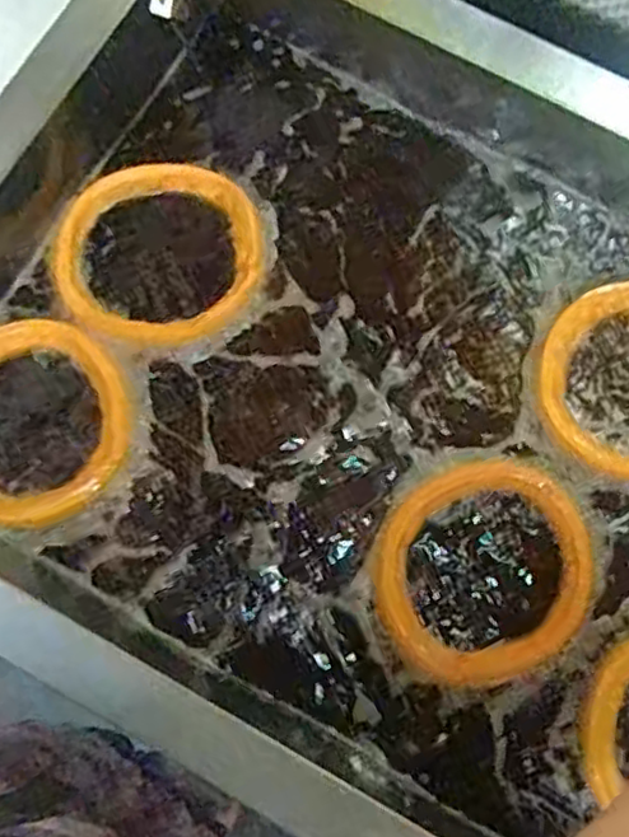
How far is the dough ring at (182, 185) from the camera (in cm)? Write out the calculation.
Edges: (48, 258), (269, 258)
Real size: about 17.7 cm
Apparent size = 269 - 48 = 221 px
Focal length: about 810 px
Distance from the camera = focal length * real size / apparent size = 810 * 17.7 / 221 = 64.9 cm
